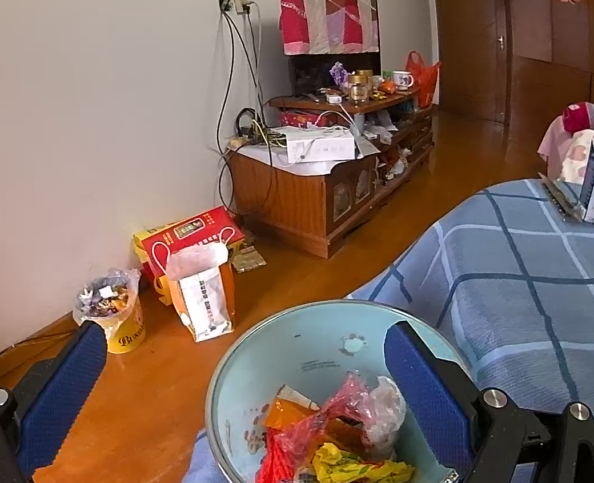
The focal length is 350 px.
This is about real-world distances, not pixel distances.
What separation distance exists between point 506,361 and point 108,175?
1206 millimetres

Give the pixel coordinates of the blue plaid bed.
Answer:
[547, 309]

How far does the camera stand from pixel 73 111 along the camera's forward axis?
0.899 metres

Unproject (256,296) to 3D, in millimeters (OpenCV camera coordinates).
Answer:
(-142, 197, 1255)

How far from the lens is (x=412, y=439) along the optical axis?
0.314 meters

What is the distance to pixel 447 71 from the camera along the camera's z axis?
353.3 cm

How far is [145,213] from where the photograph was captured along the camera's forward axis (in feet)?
4.050

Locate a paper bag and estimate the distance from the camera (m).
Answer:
(202, 292), 0.992 m

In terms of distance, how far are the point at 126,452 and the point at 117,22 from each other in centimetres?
132.3

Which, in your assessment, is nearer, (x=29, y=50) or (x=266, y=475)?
(x=266, y=475)

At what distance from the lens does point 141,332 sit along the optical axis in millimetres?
1046

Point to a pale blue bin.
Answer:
(302,343)

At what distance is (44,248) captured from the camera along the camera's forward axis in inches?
37.08

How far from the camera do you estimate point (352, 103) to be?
1399mm

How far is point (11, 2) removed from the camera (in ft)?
1.929

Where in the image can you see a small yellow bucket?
(116, 315)

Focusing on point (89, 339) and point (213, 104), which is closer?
point (89, 339)

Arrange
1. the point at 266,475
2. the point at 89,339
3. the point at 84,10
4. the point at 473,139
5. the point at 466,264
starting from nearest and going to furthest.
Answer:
the point at 89,339
the point at 266,475
the point at 466,264
the point at 84,10
the point at 473,139

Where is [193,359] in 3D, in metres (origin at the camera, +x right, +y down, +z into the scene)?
(-0.307, 0.365, 1.005)

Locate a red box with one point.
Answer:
(188, 232)

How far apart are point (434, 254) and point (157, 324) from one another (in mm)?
970

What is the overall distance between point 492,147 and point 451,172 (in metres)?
0.972

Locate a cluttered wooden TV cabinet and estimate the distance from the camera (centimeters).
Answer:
(302,200), 134.9 centimeters
